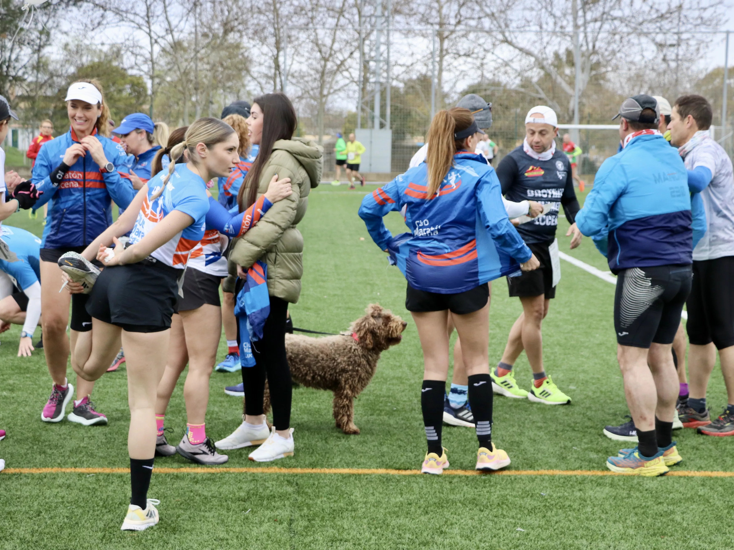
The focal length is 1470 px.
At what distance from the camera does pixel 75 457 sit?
8.25 meters

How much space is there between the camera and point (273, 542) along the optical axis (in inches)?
252

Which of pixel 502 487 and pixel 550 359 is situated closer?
pixel 502 487

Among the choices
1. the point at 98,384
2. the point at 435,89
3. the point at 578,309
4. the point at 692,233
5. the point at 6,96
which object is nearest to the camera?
the point at 692,233

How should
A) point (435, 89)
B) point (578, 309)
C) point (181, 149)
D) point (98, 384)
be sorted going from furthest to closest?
point (435, 89), point (578, 309), point (98, 384), point (181, 149)

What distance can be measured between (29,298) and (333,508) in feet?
18.4

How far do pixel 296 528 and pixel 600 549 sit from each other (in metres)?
1.38

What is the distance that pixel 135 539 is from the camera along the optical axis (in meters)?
6.36

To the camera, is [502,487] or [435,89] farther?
[435,89]

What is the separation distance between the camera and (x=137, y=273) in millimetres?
6235

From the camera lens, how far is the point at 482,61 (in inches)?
2419

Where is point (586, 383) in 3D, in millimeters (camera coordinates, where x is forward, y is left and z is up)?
(11597, -1740, -862)

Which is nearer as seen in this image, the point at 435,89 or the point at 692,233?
the point at 692,233

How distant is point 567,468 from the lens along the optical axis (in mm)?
8229

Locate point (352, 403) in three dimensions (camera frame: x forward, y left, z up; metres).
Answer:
(9.36, 0.09, -0.82)

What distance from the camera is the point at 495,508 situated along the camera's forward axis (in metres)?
7.13

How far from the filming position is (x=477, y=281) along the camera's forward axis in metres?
7.70

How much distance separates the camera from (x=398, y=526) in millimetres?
6714

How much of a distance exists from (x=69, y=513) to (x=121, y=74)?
53.7 m

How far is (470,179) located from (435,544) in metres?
2.10

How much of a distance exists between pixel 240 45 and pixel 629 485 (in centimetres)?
5306

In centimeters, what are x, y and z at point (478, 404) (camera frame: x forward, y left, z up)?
(800, -61, -71)

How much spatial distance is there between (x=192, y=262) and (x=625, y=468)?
2642mm
